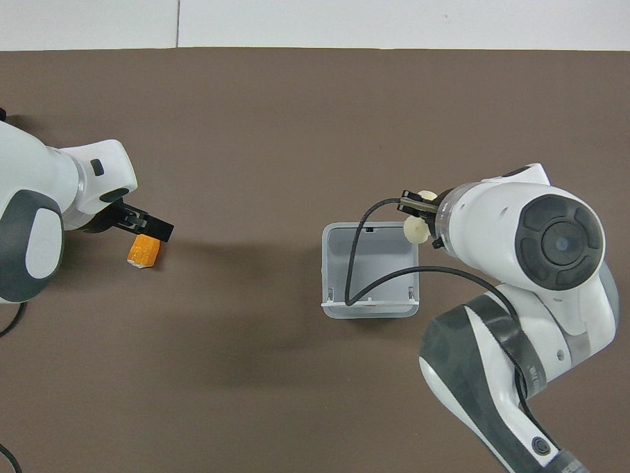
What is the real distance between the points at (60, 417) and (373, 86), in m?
0.805
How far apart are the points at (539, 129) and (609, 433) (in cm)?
55.2
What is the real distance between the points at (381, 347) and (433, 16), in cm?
63.2
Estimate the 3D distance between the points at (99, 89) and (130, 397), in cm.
56.6
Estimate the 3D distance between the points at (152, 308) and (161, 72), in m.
0.438
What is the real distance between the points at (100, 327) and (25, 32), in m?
0.591
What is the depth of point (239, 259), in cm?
85.5
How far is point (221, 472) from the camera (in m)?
0.814
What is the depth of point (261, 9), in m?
0.915
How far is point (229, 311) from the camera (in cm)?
84.6
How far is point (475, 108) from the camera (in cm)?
88.6
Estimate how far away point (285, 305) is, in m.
0.848
